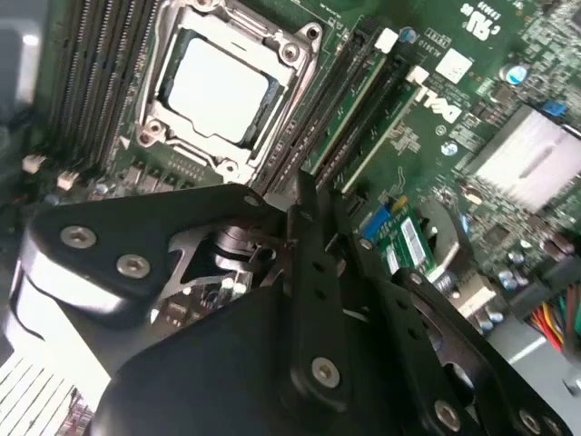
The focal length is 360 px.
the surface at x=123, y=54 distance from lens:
18.2 cm
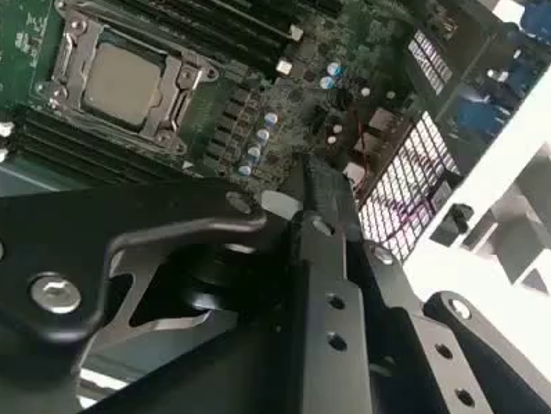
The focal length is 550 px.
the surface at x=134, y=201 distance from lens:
10.1 cm
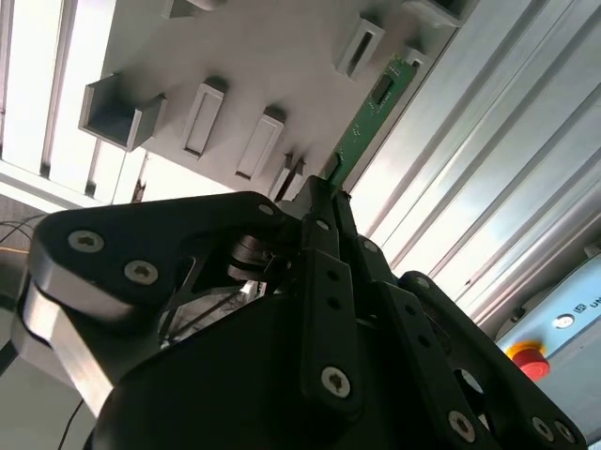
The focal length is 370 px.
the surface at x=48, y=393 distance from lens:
144.5 cm
